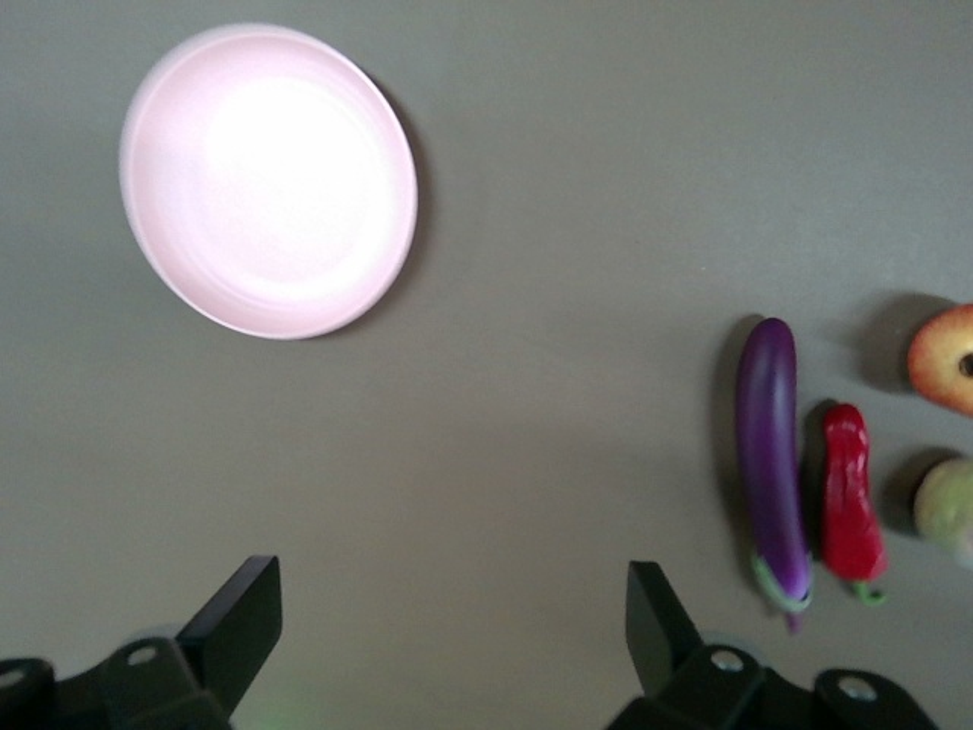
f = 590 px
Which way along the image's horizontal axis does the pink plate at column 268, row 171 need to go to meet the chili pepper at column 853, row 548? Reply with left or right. right
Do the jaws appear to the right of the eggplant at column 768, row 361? Nope.
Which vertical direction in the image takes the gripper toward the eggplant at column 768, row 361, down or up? up
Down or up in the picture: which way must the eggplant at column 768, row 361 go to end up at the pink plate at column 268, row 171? up
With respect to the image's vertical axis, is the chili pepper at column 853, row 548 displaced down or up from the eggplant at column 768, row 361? down
